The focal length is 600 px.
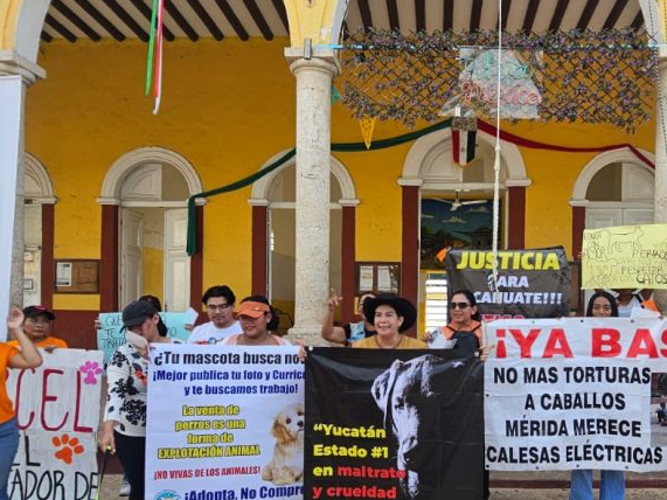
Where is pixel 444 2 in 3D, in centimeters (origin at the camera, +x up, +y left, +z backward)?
(385, -180, -967)

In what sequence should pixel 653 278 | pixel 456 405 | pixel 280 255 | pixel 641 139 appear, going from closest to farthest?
1. pixel 456 405
2. pixel 653 278
3. pixel 641 139
4. pixel 280 255

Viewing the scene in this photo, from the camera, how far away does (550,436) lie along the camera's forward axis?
428cm

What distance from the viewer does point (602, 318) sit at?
4492 millimetres

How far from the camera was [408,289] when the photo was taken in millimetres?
10209

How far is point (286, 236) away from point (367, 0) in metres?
4.30

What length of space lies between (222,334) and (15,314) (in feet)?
4.55

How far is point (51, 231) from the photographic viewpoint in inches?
451

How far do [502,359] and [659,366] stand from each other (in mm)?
1218

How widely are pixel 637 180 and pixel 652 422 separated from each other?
6.91 metres

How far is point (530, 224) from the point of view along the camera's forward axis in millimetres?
10089

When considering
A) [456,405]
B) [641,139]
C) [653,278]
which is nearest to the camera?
[456,405]

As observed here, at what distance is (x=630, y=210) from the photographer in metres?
9.97

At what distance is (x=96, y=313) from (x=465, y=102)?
7.52 meters

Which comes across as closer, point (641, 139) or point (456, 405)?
point (456, 405)

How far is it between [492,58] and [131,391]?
4992mm

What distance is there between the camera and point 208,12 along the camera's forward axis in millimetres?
10293

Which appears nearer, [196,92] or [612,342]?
[612,342]

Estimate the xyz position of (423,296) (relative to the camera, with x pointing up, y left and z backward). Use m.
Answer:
(-0.85, -1.67, -10.82)

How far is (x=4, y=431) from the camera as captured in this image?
4158 mm

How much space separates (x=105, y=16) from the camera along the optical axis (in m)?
10.7

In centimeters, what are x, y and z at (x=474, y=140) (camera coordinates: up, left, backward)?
(160, -212, -887)

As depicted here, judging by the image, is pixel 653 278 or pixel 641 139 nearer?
pixel 653 278
